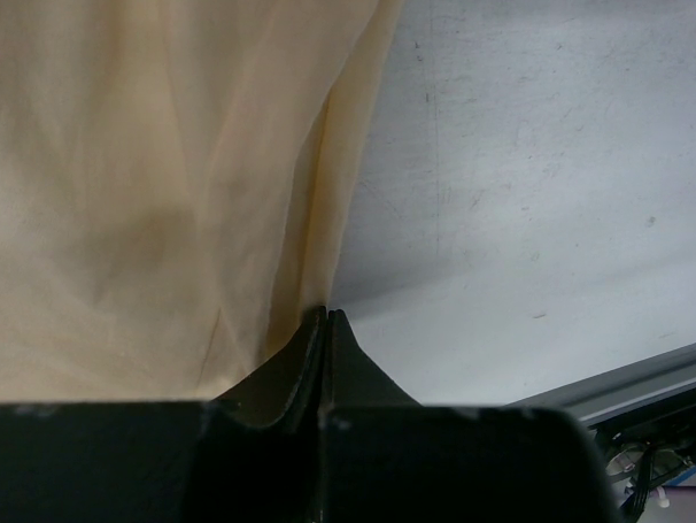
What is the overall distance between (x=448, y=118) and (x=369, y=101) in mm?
25

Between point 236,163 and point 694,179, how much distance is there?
17.3 centimetres

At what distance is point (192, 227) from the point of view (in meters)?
0.121

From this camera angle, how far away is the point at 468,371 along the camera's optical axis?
195 millimetres

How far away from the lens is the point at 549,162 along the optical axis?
146 millimetres

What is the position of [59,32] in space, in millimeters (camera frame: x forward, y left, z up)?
(91, 59, 47)

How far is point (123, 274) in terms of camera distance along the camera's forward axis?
12.2cm

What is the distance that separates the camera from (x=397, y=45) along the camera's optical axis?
11.1cm

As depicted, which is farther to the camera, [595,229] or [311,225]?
[595,229]

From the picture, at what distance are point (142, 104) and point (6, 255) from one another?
0.052 meters

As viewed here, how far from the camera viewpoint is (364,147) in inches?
4.83

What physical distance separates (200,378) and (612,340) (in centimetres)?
19.2

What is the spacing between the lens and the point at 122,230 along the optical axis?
116 millimetres

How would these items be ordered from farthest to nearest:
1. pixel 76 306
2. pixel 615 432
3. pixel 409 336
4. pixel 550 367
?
pixel 615 432, pixel 550 367, pixel 409 336, pixel 76 306

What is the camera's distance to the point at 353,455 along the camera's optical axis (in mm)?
31

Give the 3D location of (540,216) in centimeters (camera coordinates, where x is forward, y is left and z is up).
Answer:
(15.8, -6.7, 1.6)

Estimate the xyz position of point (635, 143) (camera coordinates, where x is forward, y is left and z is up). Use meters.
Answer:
(0.153, -0.098, 0.040)

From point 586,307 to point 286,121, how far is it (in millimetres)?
156

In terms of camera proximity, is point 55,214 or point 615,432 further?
point 615,432

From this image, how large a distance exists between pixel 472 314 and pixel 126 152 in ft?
0.427

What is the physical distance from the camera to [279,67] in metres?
0.106

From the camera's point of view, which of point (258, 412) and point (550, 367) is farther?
point (550, 367)

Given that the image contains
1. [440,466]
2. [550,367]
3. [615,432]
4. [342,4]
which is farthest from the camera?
[615,432]
